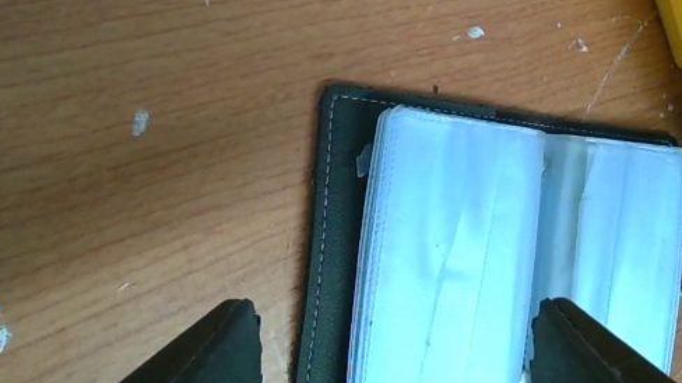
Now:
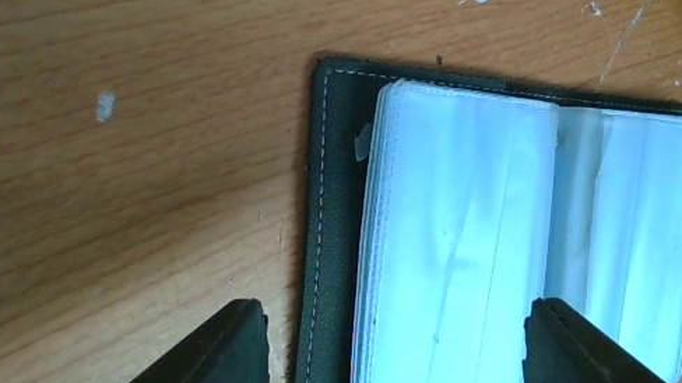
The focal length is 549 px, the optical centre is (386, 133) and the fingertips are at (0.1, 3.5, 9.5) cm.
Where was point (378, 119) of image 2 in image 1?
[377, 140]
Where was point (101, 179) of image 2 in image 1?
[133, 186]
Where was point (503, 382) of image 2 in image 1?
out of view
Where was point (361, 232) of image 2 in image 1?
[360, 241]
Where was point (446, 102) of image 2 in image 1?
[440, 127]
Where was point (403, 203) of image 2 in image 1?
[399, 216]
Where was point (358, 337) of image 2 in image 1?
[355, 338]
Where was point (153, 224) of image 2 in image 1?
[176, 227]
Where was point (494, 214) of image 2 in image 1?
[483, 230]
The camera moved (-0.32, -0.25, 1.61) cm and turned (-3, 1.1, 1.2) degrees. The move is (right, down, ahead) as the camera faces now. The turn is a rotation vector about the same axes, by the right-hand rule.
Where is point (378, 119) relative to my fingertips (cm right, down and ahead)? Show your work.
Same point in image 1: (377, 140)
Lens distortion: small, but there's too little parallax to triangulate reliably
Estimated depth ~ 13.1 cm
Right of the camera = (x - centre x) * depth / focal length = (378 - 386) * 13.1 / 549 = -0.2 cm
Down from the camera = (y - centre y) * depth / focal length = (119 - 133) * 13.1 / 549 = -0.3 cm
Offset = (right, down, depth) - fingertips = (-0.2, -0.3, 13.1) - (0.1, 3.5, 9.5) = (-0.3, -3.8, 3.6) cm
Between the fingers? no
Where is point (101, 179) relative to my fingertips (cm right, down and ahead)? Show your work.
Same point in image 1: (133, 186)
Lens distortion: small
Without the rotation = (133, 186) rotated by (3, -1.1, -1.2) degrees = (122, 163)
Disparity in x = 122 - 101 = 21 px
Pixels from centre = 122 - 386 = -264 px
Depth = (focal length * move right - pixels from centre * move ahead) / disparity = (549 * (-0.32) - (-264) * 1.61) / 21 = (-175.68 - (-425.04)) / 21 = 249.36 / 21 = 11.9 cm
Right of the camera = (x - centre x) * depth / focal length = (101 - 386) * 11.9 / 549 = -6.2 cm
Down from the camera = (y - centre y) * depth / focal length = (179 - 133) * 11.9 / 549 = 1.0 cm
Offset = (right, down, depth) - fingertips = (-6.2, 1.0, 11.9) - (0.1, 3.5, 9.5) = (-6.3, -2.5, 2.4) cm
Between the fingers? no
